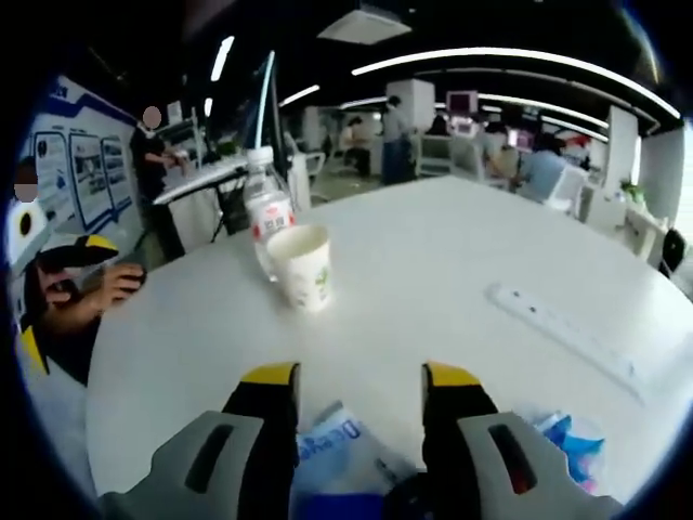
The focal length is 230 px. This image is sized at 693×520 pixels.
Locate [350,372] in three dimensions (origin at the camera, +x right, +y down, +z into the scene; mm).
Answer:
(-6, 97, 190)

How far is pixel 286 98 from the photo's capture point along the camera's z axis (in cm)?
392.3

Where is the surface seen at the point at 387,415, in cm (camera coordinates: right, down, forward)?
(2.4, 12.0, 15.2)

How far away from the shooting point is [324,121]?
4227 millimetres

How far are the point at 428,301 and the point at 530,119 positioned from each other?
321.9 cm

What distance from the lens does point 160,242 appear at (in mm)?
1567

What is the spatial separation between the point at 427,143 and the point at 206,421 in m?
2.795

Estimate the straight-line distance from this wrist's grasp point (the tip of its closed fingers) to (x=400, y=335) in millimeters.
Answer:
101

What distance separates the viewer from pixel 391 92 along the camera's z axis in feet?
12.995

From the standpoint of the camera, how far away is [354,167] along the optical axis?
3971 mm

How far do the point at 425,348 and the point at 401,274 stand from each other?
0.123 metres

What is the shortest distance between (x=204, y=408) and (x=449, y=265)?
0.352 m

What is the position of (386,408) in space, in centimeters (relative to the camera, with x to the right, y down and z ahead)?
(2.3, 11.7, 15.7)

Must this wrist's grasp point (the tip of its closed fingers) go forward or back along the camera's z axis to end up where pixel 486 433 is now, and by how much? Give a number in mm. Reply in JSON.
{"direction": "back", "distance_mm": 82}

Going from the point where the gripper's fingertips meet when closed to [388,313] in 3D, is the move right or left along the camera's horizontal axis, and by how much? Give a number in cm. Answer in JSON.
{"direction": "right", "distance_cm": 2.3}

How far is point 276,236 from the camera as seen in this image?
0.796ft

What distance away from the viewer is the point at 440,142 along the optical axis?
2125 millimetres

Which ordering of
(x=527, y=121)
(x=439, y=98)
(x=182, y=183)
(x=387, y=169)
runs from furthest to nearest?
(x=439, y=98), (x=387, y=169), (x=527, y=121), (x=182, y=183)

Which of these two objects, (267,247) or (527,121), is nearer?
(267,247)

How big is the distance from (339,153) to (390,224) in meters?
4.267

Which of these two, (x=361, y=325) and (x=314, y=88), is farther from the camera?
(x=314, y=88)

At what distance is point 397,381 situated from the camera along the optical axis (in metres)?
0.178

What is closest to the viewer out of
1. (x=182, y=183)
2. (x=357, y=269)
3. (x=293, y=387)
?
(x=293, y=387)

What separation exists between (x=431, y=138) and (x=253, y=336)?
2666mm

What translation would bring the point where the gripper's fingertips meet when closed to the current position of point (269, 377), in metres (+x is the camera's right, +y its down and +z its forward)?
(-0.049, -0.006, -0.042)

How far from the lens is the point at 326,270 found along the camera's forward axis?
24.1 centimetres

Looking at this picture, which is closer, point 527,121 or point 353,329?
point 353,329
